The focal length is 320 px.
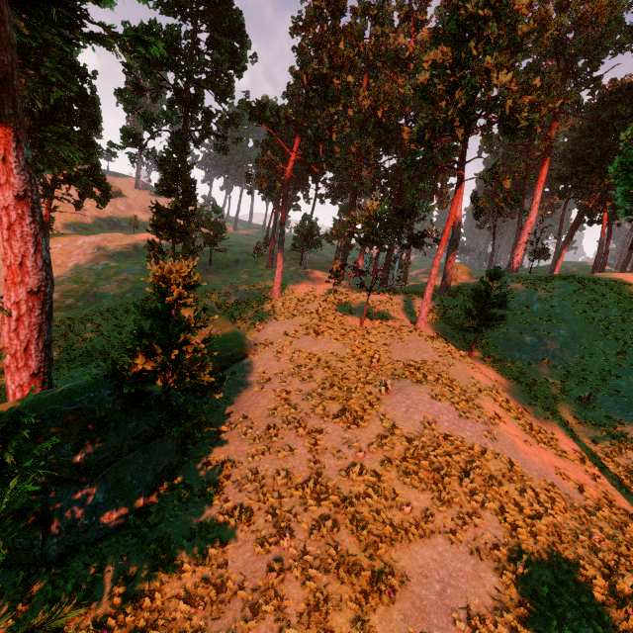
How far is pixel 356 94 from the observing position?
3850 cm

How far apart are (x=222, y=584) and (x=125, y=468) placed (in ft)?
19.3

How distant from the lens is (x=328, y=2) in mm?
28938

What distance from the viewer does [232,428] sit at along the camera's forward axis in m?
14.6

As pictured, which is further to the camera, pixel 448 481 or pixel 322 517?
pixel 448 481

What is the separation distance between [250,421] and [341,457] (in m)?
4.86

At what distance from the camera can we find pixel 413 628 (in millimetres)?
8148

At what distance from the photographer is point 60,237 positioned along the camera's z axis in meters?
49.3

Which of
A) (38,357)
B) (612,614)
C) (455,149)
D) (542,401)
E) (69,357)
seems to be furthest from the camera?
(455,149)

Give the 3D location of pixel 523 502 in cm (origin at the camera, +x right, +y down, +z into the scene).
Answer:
(730, 657, 1116)

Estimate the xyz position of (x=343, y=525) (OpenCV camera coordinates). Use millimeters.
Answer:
(863, 6640, 10047)

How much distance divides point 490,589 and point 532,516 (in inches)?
125

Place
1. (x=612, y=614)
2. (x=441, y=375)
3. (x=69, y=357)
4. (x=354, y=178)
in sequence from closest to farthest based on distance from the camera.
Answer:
(x=612, y=614) < (x=441, y=375) < (x=69, y=357) < (x=354, y=178)

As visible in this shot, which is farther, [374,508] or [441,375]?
[441,375]

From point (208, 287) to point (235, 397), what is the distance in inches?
972

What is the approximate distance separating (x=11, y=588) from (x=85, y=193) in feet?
101

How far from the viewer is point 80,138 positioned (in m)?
27.3

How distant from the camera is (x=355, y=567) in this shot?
9094mm

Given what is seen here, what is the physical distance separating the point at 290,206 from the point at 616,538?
63.6 metres

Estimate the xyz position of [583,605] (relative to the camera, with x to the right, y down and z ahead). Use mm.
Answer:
(7165, 7777, 8508)

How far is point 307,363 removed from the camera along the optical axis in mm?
18359

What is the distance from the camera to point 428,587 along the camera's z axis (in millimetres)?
8875

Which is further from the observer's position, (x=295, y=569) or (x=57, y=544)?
(x=57, y=544)
